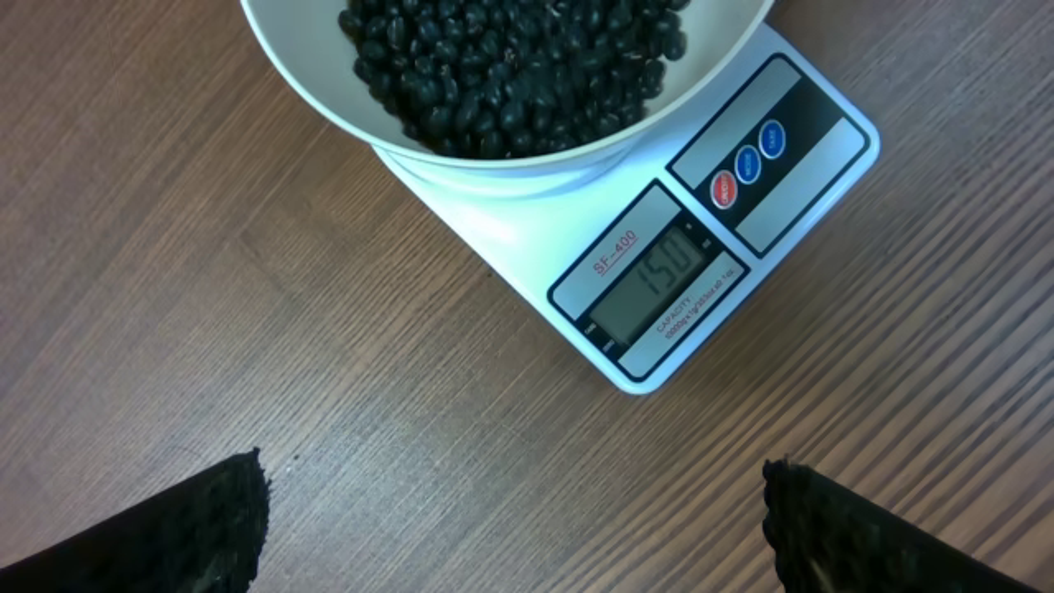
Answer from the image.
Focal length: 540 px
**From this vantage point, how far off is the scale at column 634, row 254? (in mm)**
It's about 223 mm away.

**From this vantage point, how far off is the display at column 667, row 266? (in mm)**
It's about 223 mm away.

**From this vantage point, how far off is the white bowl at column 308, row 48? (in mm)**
It's about 178 mm away.

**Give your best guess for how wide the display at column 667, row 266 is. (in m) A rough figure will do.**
0.02 m wide.

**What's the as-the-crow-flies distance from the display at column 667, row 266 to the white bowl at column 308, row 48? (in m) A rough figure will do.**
0.16 m

